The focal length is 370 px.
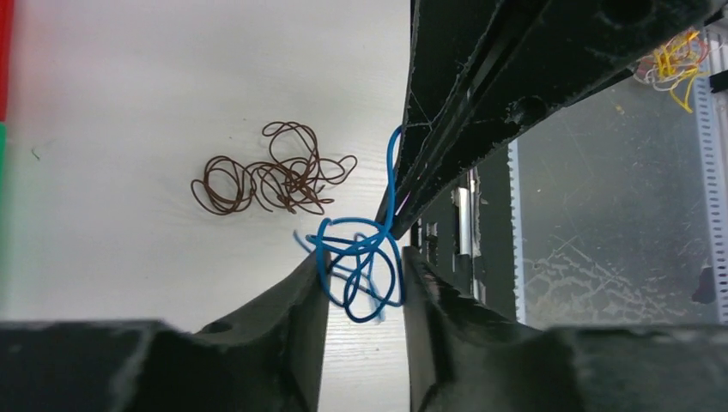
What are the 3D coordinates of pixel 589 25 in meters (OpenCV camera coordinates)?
(0.041, -0.034, 0.068)

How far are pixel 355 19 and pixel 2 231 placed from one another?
13.52 inches

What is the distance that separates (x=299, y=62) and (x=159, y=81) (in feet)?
0.40

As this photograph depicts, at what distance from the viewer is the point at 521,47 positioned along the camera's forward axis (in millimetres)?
79

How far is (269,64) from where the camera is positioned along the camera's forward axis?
0.34 m

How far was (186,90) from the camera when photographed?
31.4 cm

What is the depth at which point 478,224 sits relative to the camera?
1.294 ft

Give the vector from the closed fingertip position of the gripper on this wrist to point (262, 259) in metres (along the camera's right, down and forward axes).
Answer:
(-0.090, 0.026, 0.169)

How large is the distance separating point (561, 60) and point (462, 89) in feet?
0.09

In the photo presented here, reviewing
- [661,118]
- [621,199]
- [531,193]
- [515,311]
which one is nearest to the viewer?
[515,311]

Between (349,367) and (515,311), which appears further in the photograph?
(515,311)

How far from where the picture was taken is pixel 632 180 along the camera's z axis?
0.48 meters

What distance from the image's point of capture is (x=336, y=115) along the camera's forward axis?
14.06 inches

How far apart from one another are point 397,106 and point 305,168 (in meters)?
0.12

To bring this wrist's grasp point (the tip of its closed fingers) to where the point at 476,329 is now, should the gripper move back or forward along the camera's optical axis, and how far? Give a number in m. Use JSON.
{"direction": "back", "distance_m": 0.081}

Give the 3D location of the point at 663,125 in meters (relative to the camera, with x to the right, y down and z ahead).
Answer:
(0.414, -0.115, 0.519)

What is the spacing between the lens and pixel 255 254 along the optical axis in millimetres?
317

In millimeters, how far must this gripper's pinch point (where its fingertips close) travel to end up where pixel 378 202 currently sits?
213

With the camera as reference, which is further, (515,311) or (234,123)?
(515,311)

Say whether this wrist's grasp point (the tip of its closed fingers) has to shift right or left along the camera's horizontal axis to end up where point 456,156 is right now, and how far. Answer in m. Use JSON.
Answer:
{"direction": "right", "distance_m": 0.028}

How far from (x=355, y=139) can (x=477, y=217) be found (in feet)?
0.50

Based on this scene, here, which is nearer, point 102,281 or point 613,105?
point 102,281

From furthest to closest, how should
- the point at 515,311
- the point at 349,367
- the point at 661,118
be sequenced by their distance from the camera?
the point at 661,118, the point at 515,311, the point at 349,367

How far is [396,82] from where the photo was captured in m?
0.38

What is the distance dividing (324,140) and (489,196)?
18.9 cm

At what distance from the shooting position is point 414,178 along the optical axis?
0.13 m

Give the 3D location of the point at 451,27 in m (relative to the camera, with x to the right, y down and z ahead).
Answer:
(0.019, -0.042, 0.086)
